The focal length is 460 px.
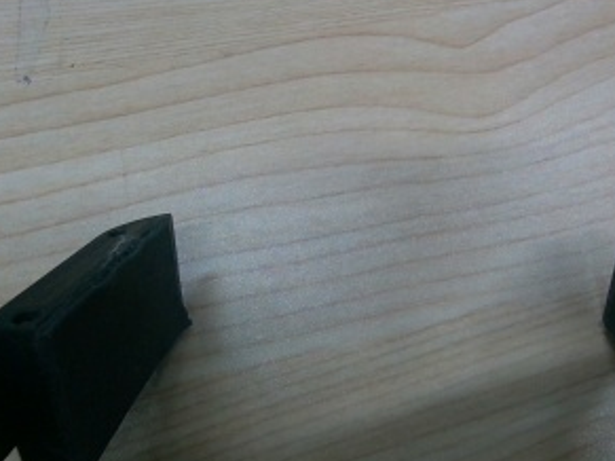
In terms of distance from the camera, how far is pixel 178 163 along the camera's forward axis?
4.64 inches

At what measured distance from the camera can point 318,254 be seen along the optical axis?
10.5 cm

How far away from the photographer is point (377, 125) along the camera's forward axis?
0.118 meters

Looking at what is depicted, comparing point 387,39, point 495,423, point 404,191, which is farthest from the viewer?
point 387,39

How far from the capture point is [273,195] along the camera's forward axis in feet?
0.367

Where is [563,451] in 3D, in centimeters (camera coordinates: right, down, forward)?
(4.9, 4.2, 8.4)

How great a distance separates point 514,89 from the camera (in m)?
0.119

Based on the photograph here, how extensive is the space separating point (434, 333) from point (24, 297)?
7.2cm

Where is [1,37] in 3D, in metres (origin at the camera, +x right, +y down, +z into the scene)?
(-0.089, -0.056, 0.141)

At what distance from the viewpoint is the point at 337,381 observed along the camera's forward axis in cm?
9.3

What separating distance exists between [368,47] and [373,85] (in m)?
0.014

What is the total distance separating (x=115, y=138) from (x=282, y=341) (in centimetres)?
6.9

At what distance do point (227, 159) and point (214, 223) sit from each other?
18mm

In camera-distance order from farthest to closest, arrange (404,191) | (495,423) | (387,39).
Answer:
(387,39) → (404,191) → (495,423)

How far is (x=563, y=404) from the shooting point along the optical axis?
87mm

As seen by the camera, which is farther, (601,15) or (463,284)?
(601,15)

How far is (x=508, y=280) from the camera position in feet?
0.322

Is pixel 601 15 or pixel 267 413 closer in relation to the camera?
pixel 267 413

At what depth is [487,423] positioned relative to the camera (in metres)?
0.087

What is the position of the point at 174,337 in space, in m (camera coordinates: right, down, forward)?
(-0.026, 0.021, 0.094)

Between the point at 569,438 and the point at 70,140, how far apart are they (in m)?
0.134

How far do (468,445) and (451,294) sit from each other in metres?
0.030
